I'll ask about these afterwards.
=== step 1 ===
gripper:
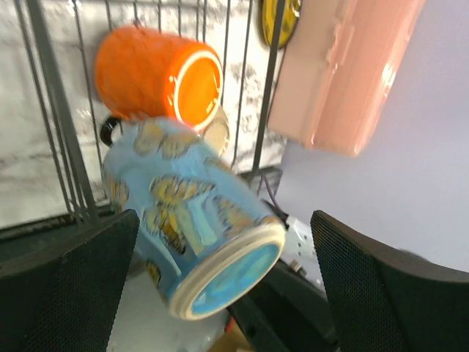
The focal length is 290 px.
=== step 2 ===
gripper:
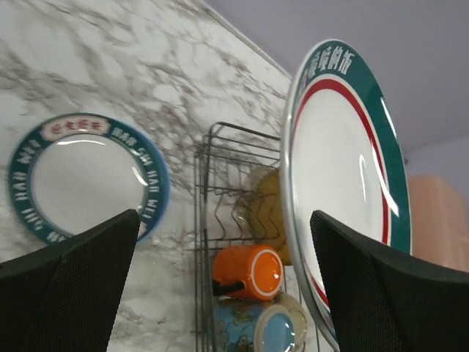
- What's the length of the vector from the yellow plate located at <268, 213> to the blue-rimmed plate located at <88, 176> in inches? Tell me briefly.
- Just about 12.3 inches.
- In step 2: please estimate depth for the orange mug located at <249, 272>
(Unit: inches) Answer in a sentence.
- I'd estimate 16.6 inches.
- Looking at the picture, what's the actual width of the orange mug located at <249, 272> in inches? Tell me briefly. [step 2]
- Looks like 3.2 inches.
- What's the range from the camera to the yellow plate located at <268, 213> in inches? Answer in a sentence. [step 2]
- It's about 21.7 inches away.
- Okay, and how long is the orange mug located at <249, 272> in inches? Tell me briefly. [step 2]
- About 4.6 inches.
